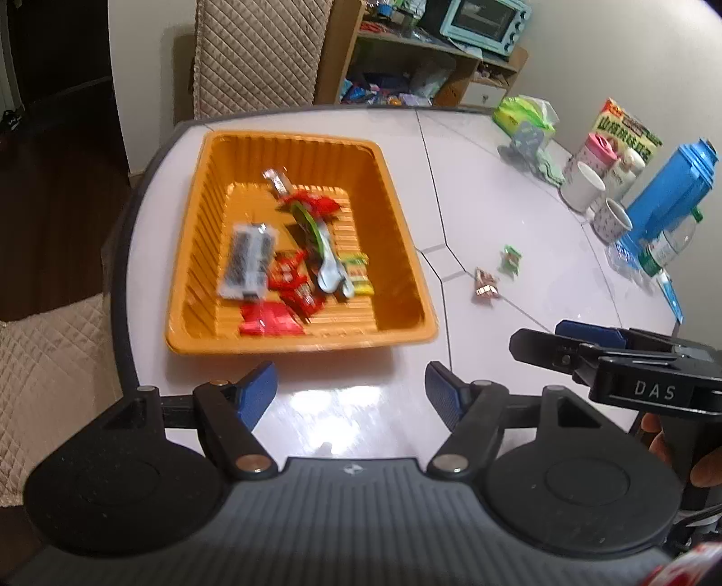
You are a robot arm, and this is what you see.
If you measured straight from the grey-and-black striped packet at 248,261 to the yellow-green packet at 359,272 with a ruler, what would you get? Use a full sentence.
A straight line from the grey-and-black striped packet at 248,261 to the yellow-green packet at 359,272 would be 11.4 centimeters long.
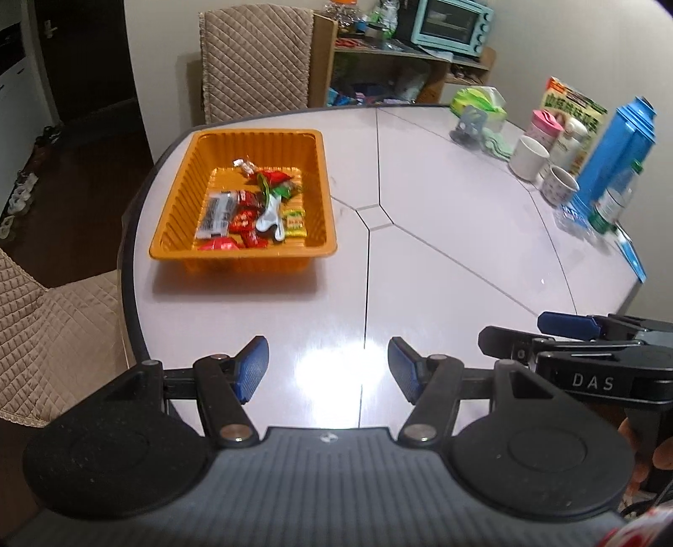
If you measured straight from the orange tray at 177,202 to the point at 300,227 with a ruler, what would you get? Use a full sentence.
A straight line from the orange tray at 177,202 to the point at 300,227 would be 17.3 centimeters long.
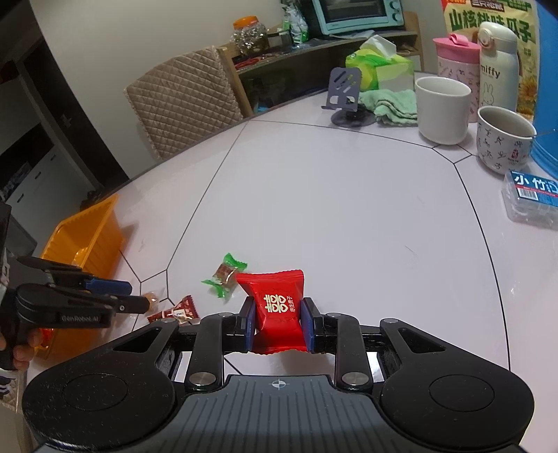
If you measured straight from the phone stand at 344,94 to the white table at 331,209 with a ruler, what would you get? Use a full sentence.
A straight line from the phone stand at 344,94 to the white table at 331,209 would be 22.2 centimeters long.
